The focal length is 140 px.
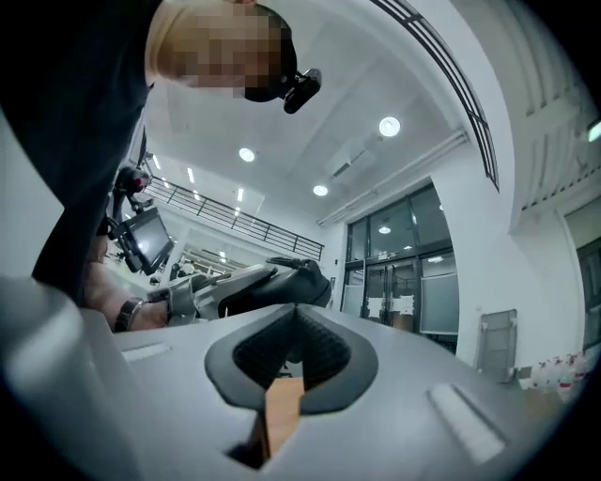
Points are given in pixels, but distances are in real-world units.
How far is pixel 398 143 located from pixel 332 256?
3.914 m

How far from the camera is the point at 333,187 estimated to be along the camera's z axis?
441.1cm

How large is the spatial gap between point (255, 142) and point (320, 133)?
5.818 ft

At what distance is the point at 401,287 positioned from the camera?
2.758 metres

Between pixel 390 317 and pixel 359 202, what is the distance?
331.7cm

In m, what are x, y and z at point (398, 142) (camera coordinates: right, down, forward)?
(2.465, -2.269, 2.652)

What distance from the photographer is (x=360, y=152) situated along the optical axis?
3.253 meters

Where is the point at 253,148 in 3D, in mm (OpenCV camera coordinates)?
(-1265, -2503, 3640)

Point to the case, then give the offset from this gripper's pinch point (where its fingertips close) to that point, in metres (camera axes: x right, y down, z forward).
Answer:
(299, 276), offset (0.009, -0.013, 0.028)

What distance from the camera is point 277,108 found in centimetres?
269.5

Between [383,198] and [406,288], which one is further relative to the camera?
[383,198]

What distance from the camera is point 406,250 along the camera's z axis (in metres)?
2.934

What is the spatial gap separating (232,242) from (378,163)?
4788mm

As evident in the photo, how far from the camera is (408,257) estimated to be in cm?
283.7

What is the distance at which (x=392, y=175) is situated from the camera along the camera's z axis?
3164 millimetres

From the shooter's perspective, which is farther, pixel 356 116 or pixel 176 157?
pixel 176 157

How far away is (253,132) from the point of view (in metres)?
3.240

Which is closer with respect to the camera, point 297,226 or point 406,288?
point 406,288
